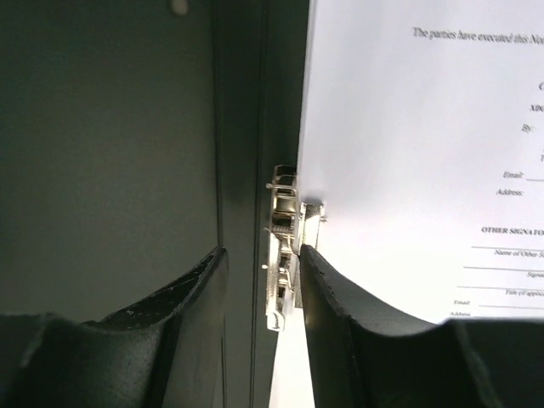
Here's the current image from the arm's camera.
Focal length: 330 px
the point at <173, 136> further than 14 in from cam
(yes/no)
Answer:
no
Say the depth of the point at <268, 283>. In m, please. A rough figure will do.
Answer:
0.19 m
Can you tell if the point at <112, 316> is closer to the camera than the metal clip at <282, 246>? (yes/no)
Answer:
yes
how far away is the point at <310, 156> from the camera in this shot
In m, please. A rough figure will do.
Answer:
0.16 m
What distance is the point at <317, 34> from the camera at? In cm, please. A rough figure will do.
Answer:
14 cm
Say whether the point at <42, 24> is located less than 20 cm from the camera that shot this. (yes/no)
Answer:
yes
